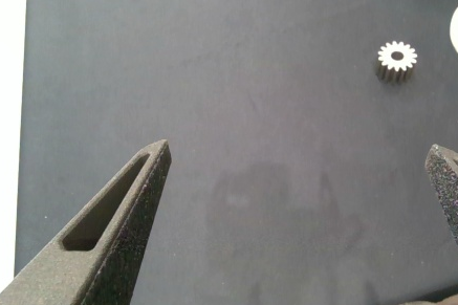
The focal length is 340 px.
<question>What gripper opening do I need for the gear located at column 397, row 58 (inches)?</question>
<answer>1.6 inches, roughly.</answer>
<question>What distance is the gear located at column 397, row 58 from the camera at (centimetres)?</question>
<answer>Roughly 39.3 centimetres.</answer>
